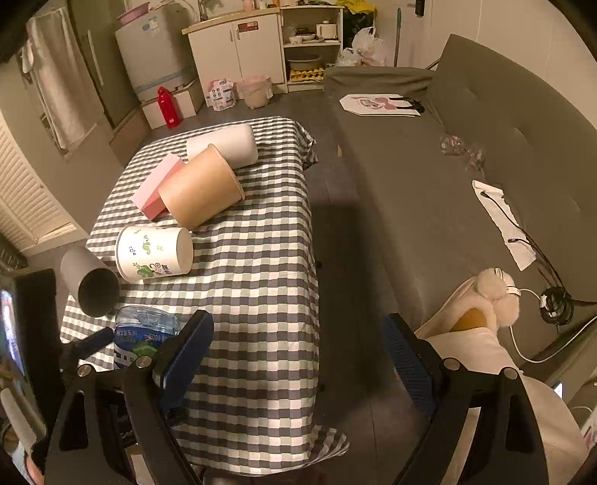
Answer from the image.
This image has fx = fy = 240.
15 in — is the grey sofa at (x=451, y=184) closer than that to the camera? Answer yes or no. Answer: no
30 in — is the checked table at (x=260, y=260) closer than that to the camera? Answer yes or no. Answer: yes
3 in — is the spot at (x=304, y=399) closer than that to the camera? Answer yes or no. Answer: no
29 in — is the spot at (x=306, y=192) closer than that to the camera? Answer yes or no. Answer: yes
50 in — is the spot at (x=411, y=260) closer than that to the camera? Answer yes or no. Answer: yes
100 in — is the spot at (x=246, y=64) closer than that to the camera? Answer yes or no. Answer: yes
